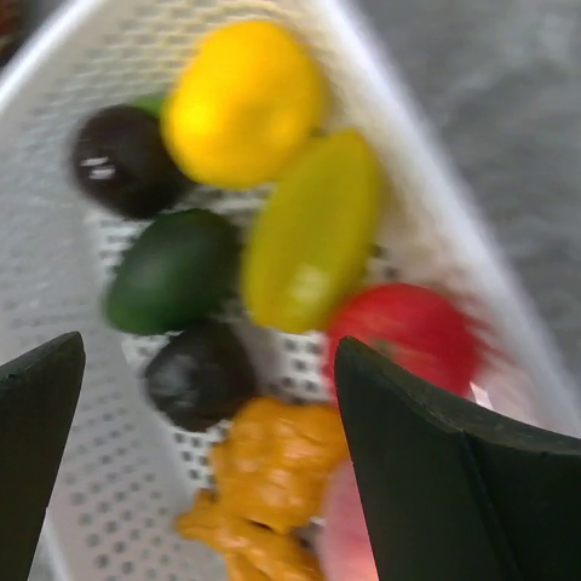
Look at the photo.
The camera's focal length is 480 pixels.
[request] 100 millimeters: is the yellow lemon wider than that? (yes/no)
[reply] no
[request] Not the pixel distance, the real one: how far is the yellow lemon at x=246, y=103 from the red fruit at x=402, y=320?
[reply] about 111 millimeters
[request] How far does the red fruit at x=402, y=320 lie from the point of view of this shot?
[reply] about 178 millimeters
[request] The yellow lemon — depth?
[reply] about 204 millimeters
